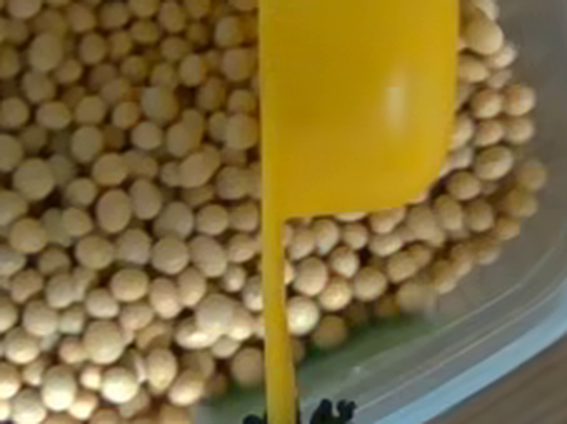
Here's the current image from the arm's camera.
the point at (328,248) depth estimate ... 0.158 m
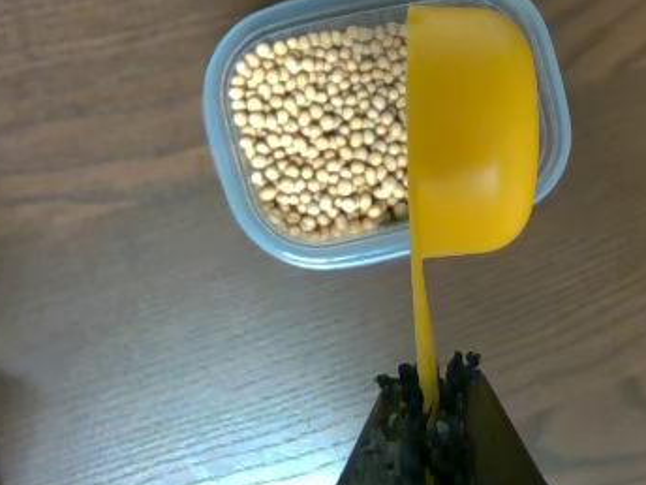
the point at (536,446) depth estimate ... 0.353 m
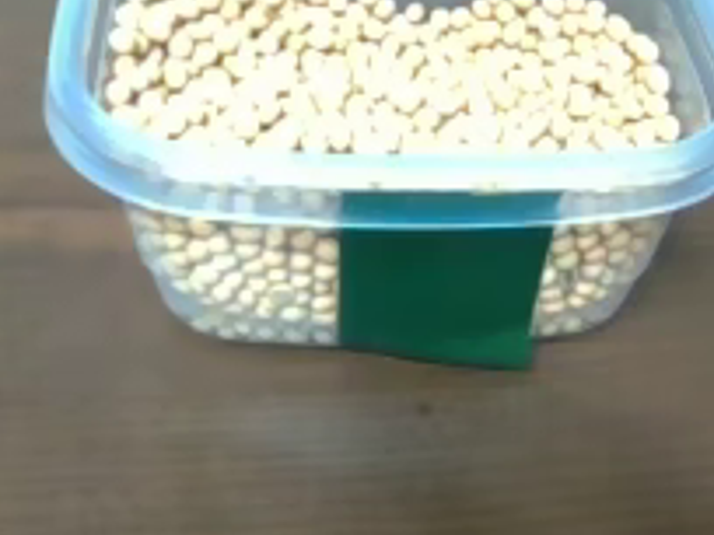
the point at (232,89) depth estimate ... 0.274 m
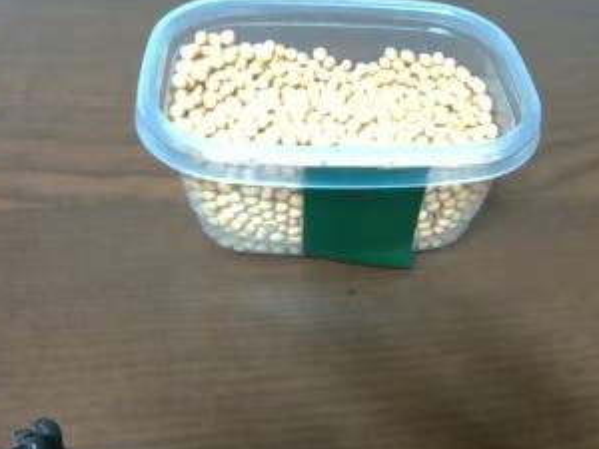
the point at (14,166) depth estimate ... 0.334 m
